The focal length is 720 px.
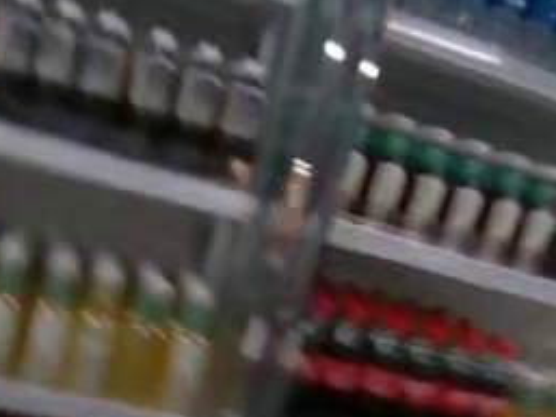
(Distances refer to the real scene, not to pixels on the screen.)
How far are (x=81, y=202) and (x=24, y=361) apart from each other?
15.46 inches

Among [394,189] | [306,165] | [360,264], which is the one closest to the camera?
[306,165]

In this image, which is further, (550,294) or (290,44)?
(550,294)

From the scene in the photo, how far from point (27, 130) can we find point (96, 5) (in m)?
0.40

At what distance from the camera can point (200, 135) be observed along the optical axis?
3.679 feet

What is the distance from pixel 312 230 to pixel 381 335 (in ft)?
0.94

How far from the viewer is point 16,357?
39.96 inches

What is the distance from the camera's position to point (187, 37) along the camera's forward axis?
1.37 metres

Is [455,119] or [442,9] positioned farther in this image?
[455,119]

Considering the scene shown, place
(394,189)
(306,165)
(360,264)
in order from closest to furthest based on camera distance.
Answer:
(306,165) < (394,189) < (360,264)

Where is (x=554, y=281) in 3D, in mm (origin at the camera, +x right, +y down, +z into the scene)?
(481, 132, 1287)

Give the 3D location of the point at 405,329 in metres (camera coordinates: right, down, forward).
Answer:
(0.213, 0.206, 1.213)

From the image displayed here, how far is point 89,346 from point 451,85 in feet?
2.70

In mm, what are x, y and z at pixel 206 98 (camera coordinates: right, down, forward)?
(-112, -166, 1113)

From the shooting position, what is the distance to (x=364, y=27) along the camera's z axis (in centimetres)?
103.3

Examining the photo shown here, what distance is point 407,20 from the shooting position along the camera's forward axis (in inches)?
48.27

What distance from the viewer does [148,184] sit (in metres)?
1.05

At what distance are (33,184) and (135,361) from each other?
0.43 meters

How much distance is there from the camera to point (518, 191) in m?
1.29

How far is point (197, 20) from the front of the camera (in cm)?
134.8

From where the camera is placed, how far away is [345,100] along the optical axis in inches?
40.53

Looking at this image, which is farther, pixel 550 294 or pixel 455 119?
pixel 455 119

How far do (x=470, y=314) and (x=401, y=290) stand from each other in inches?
7.44
